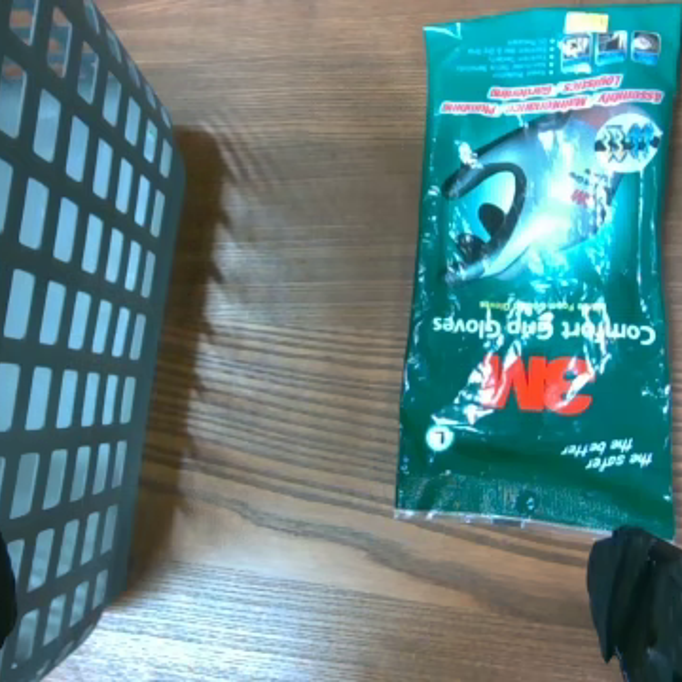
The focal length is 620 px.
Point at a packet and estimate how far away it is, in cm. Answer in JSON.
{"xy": [538, 376], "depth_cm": 33.1}
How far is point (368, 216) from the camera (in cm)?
38.2
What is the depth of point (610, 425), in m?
0.319
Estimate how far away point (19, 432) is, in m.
0.249
